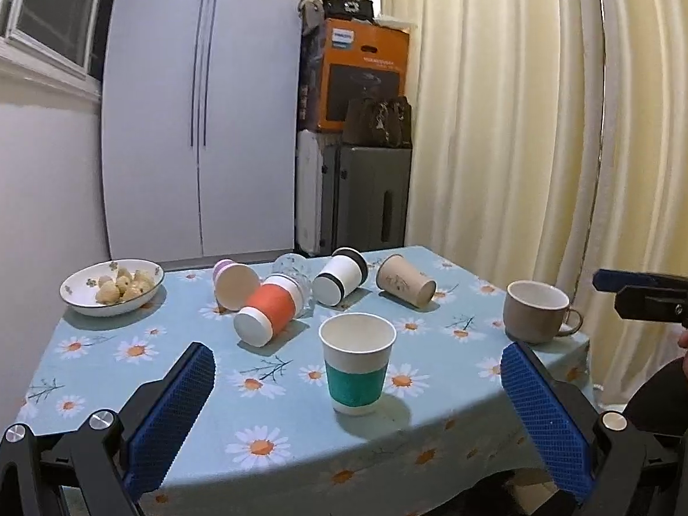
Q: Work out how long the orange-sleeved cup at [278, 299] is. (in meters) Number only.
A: 0.113
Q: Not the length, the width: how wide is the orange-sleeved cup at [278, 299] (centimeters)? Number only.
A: 6.1
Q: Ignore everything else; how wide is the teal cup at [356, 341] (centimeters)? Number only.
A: 5.9
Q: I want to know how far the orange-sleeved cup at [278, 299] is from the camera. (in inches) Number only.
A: 18.5
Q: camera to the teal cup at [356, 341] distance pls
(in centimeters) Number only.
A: 36.2
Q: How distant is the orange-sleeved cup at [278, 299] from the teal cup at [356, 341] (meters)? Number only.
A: 0.154
